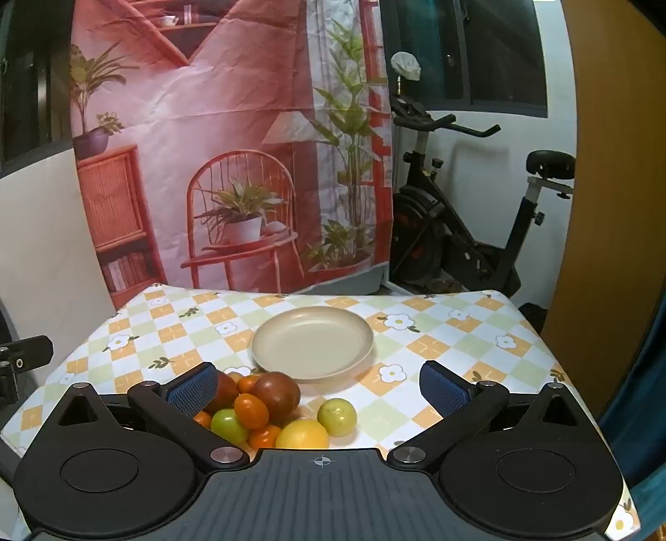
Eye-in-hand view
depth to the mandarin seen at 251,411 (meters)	0.32
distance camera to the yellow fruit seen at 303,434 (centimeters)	30
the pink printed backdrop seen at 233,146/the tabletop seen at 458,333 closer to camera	tabletop
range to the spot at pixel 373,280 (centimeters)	154
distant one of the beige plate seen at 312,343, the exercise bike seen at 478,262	exercise bike
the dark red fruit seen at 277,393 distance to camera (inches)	14
